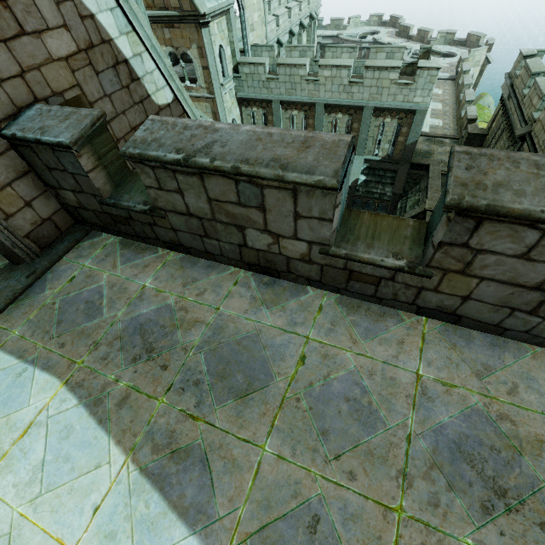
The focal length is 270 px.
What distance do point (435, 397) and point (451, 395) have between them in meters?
0.16

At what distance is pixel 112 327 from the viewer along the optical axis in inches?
137

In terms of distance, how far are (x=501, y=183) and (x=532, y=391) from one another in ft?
6.91

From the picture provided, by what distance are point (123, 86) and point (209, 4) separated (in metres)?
15.3

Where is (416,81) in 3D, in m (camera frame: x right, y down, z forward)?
(8.38, -11.09, 15.81)

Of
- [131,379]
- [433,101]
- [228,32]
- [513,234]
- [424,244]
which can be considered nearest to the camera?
[513,234]

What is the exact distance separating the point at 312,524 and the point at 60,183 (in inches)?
199

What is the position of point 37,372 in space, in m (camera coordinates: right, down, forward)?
(-2.74, 1.17, 3.17)

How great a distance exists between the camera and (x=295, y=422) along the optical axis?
2.66 m

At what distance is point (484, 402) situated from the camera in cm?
265

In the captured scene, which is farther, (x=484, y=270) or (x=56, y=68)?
(x=56, y=68)

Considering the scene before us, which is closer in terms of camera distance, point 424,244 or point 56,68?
point 424,244

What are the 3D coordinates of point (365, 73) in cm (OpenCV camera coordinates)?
(561, -1196, 1639)

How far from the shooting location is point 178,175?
2953 mm

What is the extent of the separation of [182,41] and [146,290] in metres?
19.5

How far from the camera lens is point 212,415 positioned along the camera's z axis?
2.76 m

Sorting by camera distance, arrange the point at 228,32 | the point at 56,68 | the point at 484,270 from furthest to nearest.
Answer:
1. the point at 228,32
2. the point at 56,68
3. the point at 484,270

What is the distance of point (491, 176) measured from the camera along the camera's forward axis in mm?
2123

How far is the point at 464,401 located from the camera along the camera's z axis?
105 inches

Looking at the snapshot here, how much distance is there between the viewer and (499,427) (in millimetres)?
2516

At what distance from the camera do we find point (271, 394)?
2838mm

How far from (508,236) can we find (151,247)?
438cm
